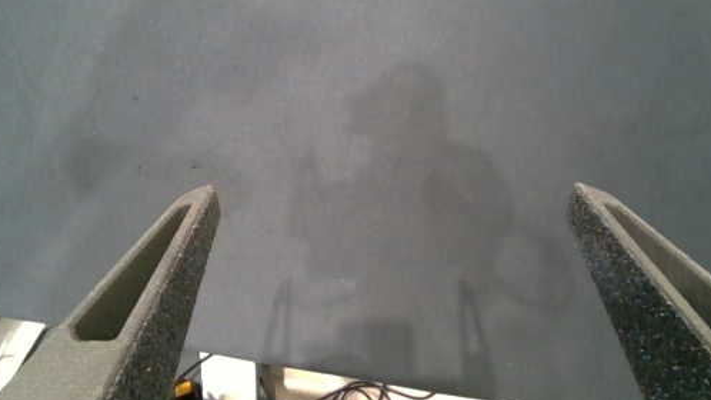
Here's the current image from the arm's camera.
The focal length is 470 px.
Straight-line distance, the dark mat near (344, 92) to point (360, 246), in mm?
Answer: Between the dark mat near (344, 92) and point (360, 246), the distance is 97 millimetres.
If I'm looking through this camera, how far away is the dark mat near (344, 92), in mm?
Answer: The camera sees the dark mat near (344, 92) at a depth of 291 millimetres.
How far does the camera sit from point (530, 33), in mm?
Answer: The image puts point (530, 33) at a depth of 302 millimetres.
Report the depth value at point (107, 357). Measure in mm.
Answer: Relative to the camera, point (107, 357) sits at a depth of 72 millimetres.
